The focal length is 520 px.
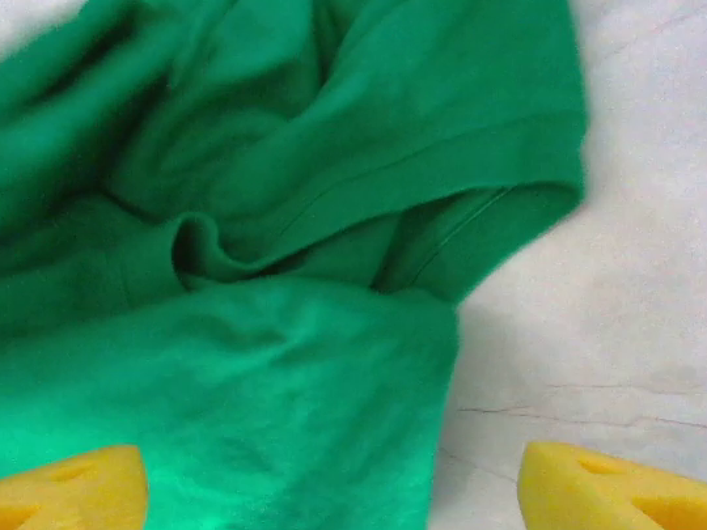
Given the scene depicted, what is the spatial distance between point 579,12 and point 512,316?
0.096m

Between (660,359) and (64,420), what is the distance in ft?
0.598

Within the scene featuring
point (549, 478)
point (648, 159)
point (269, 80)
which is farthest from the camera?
point (269, 80)

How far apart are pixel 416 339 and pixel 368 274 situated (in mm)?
33

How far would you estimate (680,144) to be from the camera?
0.488 ft

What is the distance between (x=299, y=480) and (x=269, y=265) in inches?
2.95

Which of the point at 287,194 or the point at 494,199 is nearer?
the point at 494,199

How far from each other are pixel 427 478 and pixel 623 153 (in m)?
0.114

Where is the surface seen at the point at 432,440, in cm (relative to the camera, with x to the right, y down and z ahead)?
(2.4, 5.4, 15.8)

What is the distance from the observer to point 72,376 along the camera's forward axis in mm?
159

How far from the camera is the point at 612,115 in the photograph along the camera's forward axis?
6.18 inches

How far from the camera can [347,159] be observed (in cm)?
18.3

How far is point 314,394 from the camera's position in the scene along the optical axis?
0.158 metres

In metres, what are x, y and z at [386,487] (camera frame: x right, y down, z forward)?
(0.011, 0.072, 0.165)

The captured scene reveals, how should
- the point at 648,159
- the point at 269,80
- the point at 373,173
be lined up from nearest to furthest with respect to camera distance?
the point at 648,159, the point at 373,173, the point at 269,80

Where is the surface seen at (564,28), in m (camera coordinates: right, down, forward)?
(0.063, -0.071, 0.159)

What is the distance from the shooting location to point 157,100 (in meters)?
0.219

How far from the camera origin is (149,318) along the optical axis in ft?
0.527

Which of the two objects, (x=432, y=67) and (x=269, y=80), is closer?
(x=432, y=67)

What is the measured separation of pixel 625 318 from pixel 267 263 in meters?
0.115

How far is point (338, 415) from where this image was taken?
0.523 feet

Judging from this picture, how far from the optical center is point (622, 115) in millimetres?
156
